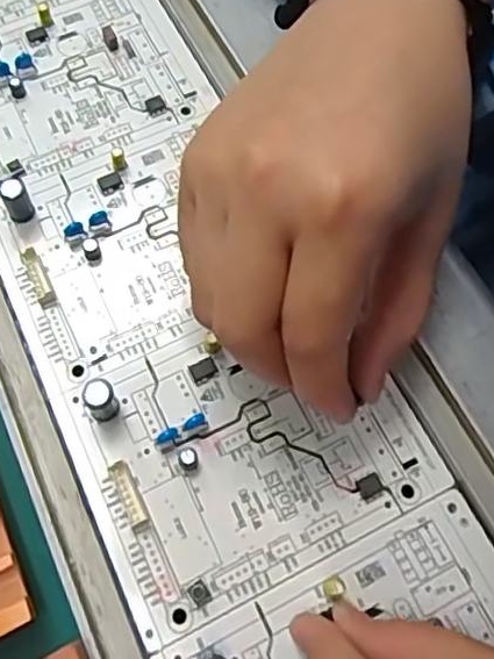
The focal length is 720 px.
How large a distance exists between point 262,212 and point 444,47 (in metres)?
0.080

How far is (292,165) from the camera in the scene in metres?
0.180

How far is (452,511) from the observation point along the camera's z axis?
10.11 inches

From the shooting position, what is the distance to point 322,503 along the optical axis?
254 mm

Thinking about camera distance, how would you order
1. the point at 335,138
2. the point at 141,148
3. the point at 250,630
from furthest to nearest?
the point at 141,148 → the point at 250,630 → the point at 335,138

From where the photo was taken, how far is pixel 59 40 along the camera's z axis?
303mm

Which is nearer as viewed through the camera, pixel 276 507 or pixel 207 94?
pixel 276 507

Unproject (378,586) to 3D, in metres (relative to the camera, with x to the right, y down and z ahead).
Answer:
(0.040, 0.078, 0.248)

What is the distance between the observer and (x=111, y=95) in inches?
11.69

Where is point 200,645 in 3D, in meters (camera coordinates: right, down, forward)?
(-0.015, 0.094, 0.239)

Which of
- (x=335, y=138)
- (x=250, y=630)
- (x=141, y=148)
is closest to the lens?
(x=335, y=138)

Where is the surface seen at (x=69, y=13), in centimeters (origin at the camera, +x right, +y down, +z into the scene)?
(-8.2, -14.6, 30.9)

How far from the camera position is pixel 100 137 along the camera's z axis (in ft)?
0.951

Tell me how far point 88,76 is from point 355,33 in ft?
0.468

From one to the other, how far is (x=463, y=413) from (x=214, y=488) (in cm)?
8.8

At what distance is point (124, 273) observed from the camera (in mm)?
273

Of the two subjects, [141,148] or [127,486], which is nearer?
[127,486]

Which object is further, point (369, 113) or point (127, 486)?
point (127, 486)

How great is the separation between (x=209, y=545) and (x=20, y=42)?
8.73 inches

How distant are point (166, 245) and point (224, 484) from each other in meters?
0.089

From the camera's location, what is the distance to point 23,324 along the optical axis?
265 millimetres

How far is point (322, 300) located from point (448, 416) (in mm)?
95

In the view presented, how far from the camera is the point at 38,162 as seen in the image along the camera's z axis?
0.933 feet
